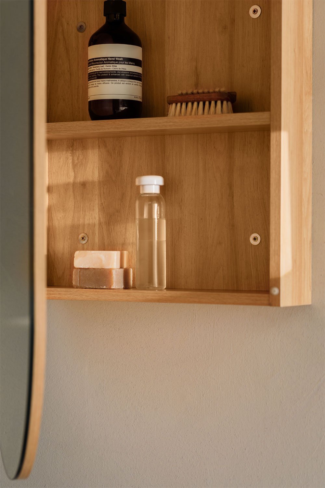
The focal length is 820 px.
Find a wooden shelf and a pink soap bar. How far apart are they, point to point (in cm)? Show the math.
Wooden shelf: at (162, 125), depth ~ 109.2 cm
Pink soap bar: at (102, 277), depth ~ 113.4 cm
Difference across the image ~ 22.1 cm
Depth difference = 113.4 - 109.2 = 4.2 cm
Distance = sqrt(difference across the image**2 + depth difference**2) = sqrt(22.1**2 + 4.2**2) = 22.5 cm
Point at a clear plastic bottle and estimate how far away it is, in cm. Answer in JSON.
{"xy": [150, 235], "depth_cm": 116.6}
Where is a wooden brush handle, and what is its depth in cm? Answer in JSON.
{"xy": [202, 97], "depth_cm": 111.1}
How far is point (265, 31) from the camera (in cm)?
114.4
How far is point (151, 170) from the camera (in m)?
1.19
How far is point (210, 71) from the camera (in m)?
1.16
